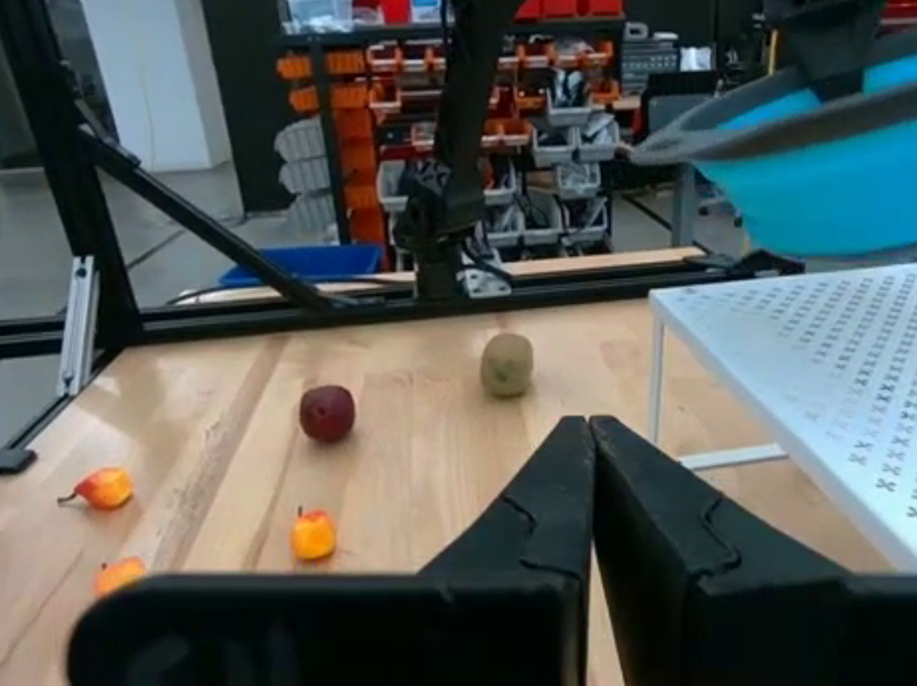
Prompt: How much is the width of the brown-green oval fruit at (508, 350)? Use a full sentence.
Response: Side to side, the width of the brown-green oval fruit at (508, 350) is about 1.7 inches.

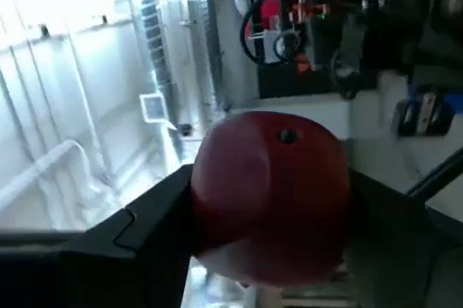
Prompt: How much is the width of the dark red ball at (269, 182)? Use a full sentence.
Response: Side to side, the width of the dark red ball at (269, 182) is about 1.5 inches.

